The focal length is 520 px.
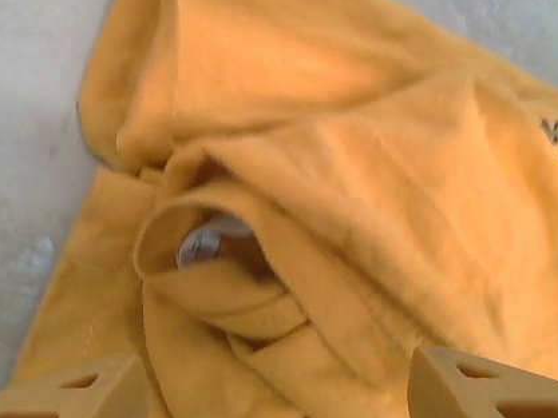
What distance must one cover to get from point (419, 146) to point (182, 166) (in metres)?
0.07

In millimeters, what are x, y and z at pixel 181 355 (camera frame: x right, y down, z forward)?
(-27, 40, 144)

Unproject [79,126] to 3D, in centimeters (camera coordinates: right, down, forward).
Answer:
(-6.2, -2.6, 15.9)

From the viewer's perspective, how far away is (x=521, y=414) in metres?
0.07

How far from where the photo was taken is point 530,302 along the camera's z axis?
17.5 centimetres

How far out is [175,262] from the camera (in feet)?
0.44

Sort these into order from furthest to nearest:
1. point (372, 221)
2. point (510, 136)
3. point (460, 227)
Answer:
1. point (510, 136)
2. point (460, 227)
3. point (372, 221)

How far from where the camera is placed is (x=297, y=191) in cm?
12.7

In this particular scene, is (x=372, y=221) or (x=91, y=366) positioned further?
(x=372, y=221)

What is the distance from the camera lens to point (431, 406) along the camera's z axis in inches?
3.33

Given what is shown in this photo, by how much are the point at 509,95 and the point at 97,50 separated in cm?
14.7

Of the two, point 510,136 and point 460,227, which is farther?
point 510,136

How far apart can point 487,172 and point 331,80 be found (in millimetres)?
69

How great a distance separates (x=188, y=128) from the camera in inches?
6.38

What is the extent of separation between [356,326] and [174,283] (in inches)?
1.91

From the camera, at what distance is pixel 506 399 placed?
0.07 m

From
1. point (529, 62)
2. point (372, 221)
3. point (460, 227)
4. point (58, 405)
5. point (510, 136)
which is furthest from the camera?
point (529, 62)

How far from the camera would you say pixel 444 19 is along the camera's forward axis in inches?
10.45

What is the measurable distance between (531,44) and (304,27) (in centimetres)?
17.2

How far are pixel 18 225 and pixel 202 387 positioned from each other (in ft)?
0.23

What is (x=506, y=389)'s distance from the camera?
0.08 m

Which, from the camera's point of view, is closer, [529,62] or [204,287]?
[204,287]

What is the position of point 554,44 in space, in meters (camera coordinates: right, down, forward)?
(0.168, -0.100, 0.314)
